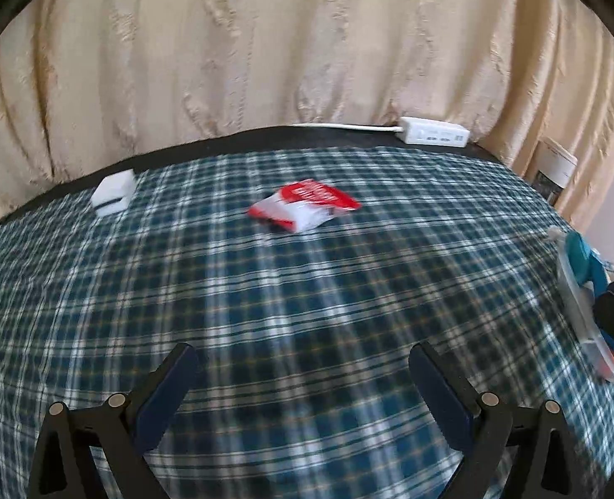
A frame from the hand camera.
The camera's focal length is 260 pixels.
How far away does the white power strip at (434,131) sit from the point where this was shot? Approx. 16.0 in
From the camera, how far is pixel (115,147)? Approx. 11.9 in
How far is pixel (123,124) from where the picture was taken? Approx. 10.9 in
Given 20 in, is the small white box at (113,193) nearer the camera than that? Yes
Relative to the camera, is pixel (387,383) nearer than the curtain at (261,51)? Yes
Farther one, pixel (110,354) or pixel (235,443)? Pixel (110,354)
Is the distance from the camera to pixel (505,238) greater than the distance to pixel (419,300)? Yes
